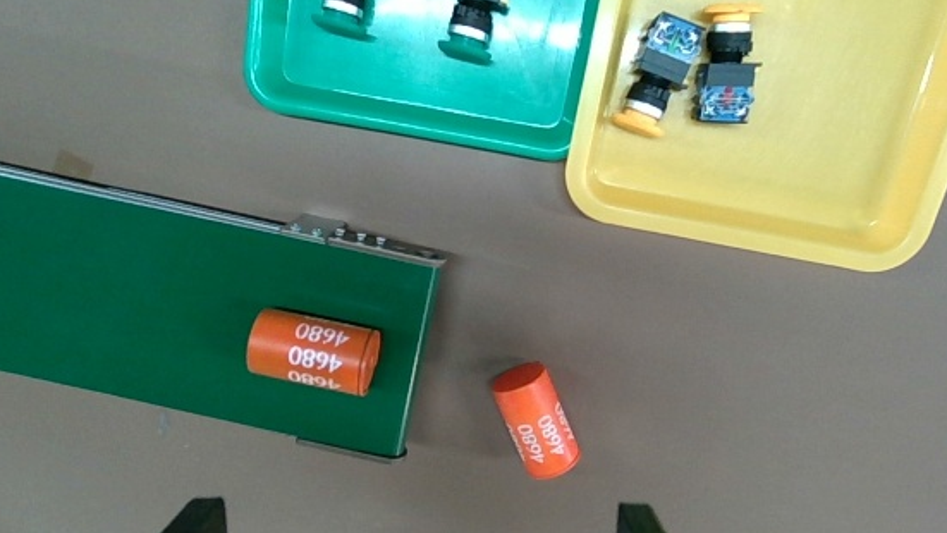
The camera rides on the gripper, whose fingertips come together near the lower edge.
Hand frame: the green tray at (392, 81)'s up/down offset from the tool axis? Round it.
up: 7 inches
If I wanted my jaws lined up with the green tray at (392, 81), how far would I slide sideways? Round it.
left: 2 inches
How far left or right of the fingertips is the orange cylinder at (293, 348)? Round it.
left: 4 inches
What's the range from the camera to the green tray at (392, 81)? Round it.
19 inches
Forward distance along the gripper's axis, fingertips to the orange cylinder at (293, 348)? Round it.
11 inches
